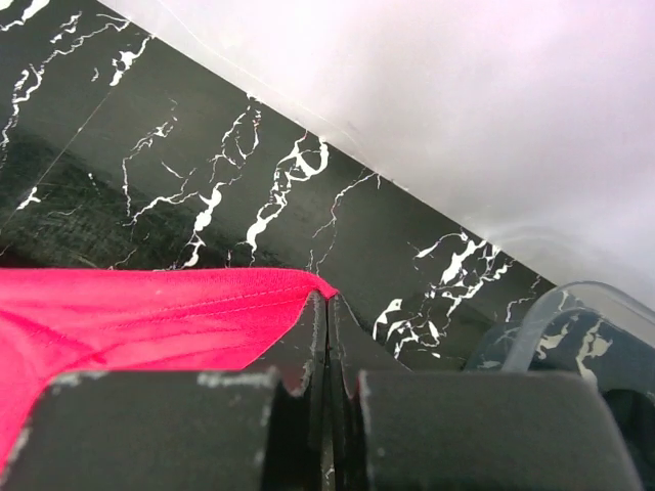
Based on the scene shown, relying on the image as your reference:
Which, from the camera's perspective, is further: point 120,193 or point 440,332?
point 440,332

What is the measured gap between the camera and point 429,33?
15.8 centimetres

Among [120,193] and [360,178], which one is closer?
[120,193]

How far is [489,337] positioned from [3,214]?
1.047 ft

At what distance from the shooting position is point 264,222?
0.263 meters

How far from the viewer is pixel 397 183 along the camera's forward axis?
0.925ft

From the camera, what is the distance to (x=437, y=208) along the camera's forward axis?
0.939 feet

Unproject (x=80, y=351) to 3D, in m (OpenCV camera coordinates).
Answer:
(-0.146, 0.059, 0.230)

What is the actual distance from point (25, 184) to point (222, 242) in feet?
0.397

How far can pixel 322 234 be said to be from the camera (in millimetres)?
270

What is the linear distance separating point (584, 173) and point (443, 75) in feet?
0.263

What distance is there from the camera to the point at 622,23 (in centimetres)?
12.0

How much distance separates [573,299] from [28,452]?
0.740 feet

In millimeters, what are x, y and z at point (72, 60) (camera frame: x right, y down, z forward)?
(-165, -120, 252)

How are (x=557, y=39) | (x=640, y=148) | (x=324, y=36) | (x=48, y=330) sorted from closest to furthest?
1. (x=557, y=39)
2. (x=640, y=148)
3. (x=324, y=36)
4. (x=48, y=330)

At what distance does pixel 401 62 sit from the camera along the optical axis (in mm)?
180

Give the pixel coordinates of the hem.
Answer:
(155, 308)

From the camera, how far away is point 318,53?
20.2 cm
